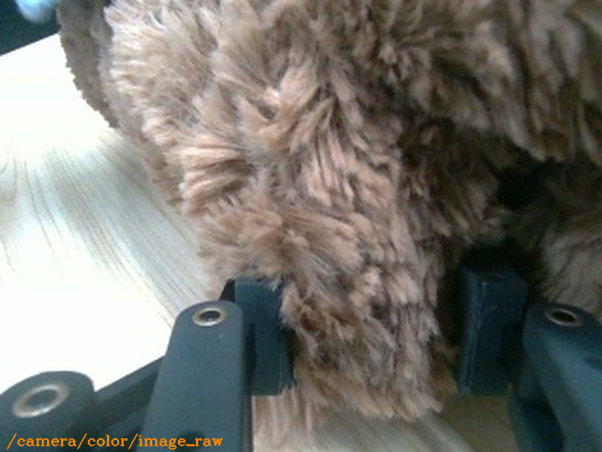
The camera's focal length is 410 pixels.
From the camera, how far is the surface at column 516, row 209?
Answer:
Approximately 75 mm.
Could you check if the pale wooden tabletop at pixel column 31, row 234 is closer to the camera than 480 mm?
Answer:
Yes.
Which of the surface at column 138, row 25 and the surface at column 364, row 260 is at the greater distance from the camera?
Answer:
The surface at column 138, row 25.
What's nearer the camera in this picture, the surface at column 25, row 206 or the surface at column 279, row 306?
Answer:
The surface at column 279, row 306.
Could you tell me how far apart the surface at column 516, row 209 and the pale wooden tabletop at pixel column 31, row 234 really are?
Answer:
Approximately 223 mm.
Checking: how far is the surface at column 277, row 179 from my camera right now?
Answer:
Approximately 75 mm.
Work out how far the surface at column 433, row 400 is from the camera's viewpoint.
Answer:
Approximately 79 mm.
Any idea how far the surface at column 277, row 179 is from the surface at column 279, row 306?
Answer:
Approximately 23 mm.
